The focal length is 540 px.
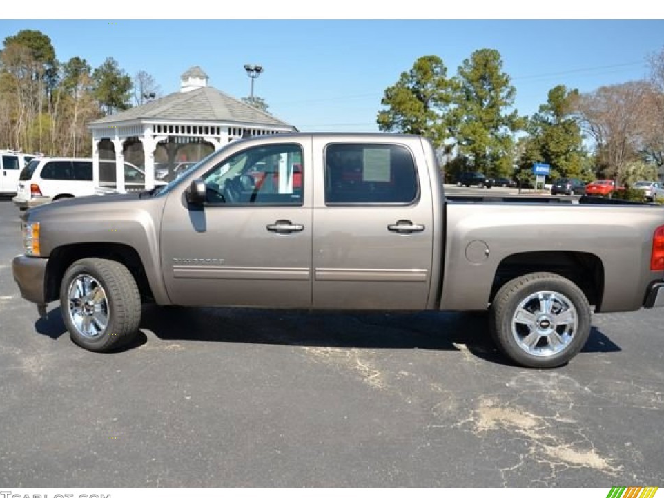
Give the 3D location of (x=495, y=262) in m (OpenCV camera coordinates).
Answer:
(1.29, 0.10, 4.28)

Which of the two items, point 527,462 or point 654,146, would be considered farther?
point 654,146

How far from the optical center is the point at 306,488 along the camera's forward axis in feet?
9.02

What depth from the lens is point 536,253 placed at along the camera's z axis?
4491 millimetres

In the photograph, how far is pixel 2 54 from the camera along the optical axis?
4301 cm

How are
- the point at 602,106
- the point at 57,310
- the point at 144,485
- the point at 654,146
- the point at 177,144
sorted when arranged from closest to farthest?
the point at 144,485
the point at 57,310
the point at 177,144
the point at 654,146
the point at 602,106

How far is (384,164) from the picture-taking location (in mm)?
4443

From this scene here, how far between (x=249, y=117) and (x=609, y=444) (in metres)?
14.1

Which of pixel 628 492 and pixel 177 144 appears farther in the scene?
pixel 177 144

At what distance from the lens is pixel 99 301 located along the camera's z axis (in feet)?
15.1

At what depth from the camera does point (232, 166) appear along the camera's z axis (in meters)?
4.50

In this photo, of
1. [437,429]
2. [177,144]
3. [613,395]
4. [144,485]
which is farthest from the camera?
[177,144]

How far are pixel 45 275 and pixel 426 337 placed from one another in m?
3.49

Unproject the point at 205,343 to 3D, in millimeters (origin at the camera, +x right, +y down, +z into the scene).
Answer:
(-1156, 863, 4909)

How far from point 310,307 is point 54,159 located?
1382cm

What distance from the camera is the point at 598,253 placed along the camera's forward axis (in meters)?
4.27

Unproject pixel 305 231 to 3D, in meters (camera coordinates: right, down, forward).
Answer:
(-0.21, -0.14, 4.28)

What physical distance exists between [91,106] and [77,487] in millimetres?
46520

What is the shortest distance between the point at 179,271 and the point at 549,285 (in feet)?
9.86

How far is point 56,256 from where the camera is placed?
4.71 m

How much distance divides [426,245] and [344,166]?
927 millimetres

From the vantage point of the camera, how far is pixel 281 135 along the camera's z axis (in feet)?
14.9

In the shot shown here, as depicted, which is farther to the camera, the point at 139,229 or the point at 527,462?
the point at 139,229
